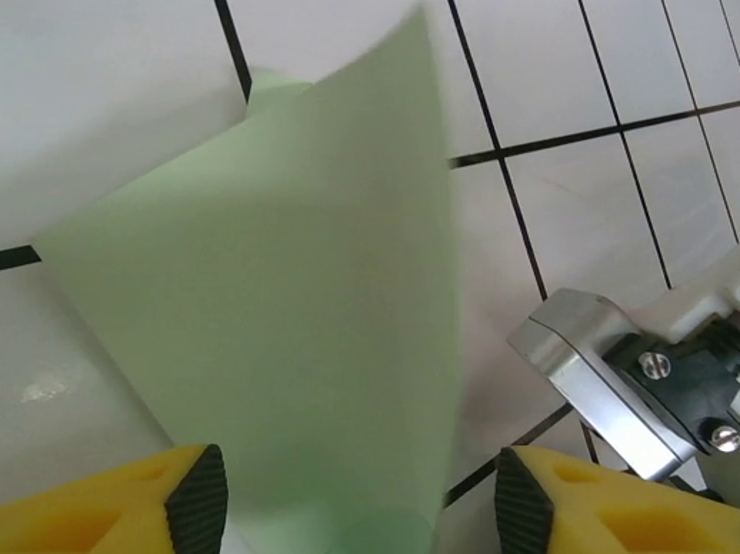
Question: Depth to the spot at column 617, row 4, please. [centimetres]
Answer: 30.2

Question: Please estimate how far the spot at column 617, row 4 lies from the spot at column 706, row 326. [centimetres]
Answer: 25.2

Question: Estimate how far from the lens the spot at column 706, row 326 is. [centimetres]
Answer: 11.6

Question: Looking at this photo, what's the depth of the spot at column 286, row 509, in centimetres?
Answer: 14.0

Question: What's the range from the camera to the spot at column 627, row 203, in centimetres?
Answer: 27.2

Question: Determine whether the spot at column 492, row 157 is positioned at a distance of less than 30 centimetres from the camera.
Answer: Yep

